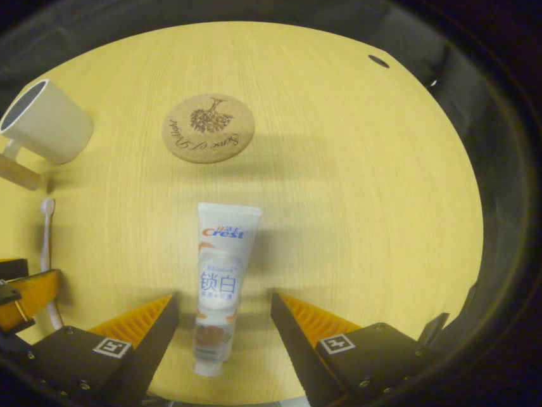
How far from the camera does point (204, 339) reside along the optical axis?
11.4cm

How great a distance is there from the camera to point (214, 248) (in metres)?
0.122

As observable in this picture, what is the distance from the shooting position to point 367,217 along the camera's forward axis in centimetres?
19.0

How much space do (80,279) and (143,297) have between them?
0.265 feet

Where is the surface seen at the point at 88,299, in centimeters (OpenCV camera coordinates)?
(-17.7, 11.4, 12.0)

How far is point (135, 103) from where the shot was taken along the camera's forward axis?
17.9 centimetres

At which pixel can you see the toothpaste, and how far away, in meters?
(222, 284), 0.120 meters

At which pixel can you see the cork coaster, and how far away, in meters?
(208, 128), 0.179 meters

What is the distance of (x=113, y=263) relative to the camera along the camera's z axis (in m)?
0.138

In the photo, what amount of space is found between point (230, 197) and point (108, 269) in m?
0.142

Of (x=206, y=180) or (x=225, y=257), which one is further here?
(x=206, y=180)

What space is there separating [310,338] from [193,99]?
25.8cm

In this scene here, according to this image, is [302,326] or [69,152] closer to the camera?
[302,326]

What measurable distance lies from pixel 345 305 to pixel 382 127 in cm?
24.0

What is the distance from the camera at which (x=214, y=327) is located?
117mm

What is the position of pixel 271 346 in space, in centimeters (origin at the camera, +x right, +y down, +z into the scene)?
(1.1, 14.9, 14.6)

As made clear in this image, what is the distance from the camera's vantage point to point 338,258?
0.175 meters

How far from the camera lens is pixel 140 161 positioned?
0.540 ft

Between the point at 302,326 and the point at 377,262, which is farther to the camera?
the point at 377,262
